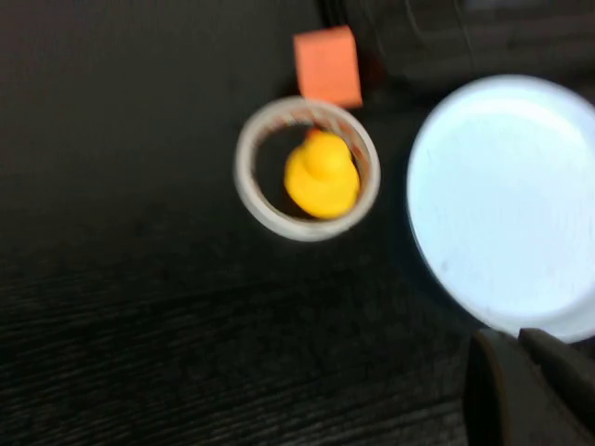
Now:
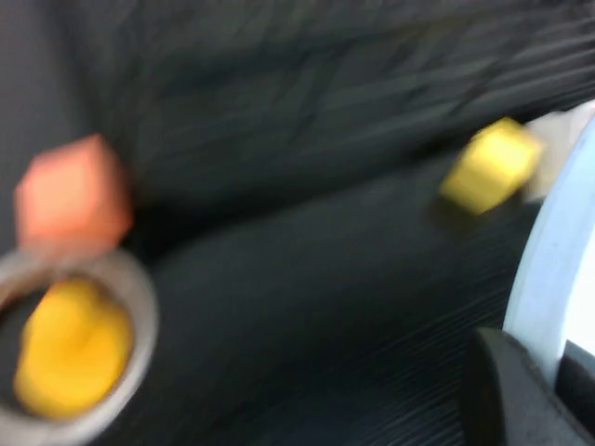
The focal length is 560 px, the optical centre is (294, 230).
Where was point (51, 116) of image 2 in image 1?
out of view
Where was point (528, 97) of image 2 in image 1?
out of view
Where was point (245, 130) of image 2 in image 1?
[453, 19]
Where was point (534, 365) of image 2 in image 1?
on the gripper
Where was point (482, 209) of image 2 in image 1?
out of view
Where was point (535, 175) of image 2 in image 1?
out of view
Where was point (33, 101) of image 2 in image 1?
out of view
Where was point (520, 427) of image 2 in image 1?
on the gripper
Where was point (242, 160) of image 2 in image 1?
[449, 47]
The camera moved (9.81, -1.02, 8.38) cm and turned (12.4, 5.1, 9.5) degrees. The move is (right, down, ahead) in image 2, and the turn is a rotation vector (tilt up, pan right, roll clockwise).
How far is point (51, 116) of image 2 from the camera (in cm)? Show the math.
In image 1: out of view, so can't triangulate
Depth by eye ~ 37.8 cm
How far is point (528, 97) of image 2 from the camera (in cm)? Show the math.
In image 1: out of view, so can't triangulate
Depth by eye ~ 48.6 cm
